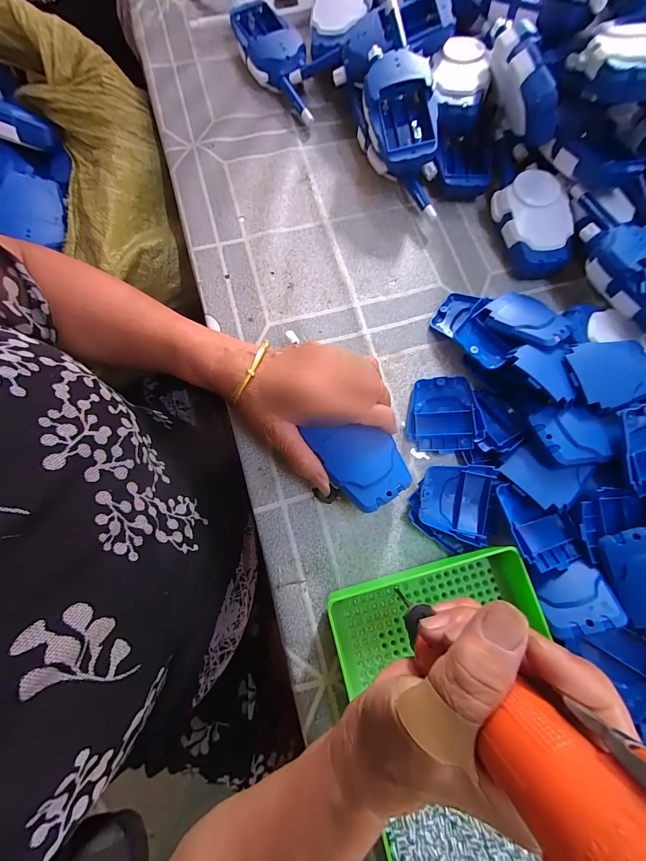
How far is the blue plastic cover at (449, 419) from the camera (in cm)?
29.3
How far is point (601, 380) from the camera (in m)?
0.26
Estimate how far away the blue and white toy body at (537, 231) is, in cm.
33.4
